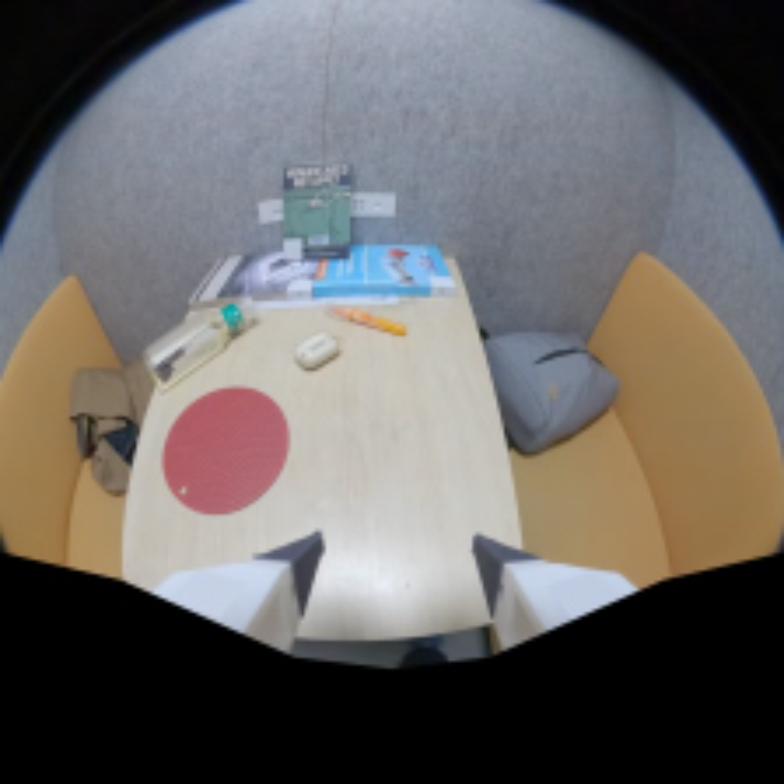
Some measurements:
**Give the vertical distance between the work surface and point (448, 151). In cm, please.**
26.4

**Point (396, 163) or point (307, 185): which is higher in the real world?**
point (396, 163)

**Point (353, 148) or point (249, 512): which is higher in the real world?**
point (353, 148)

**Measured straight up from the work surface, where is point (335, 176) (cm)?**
20.0

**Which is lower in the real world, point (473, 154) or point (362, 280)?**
point (362, 280)

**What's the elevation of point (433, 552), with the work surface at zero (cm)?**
0.0

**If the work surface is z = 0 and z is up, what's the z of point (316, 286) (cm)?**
2.4

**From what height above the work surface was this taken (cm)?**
29.0

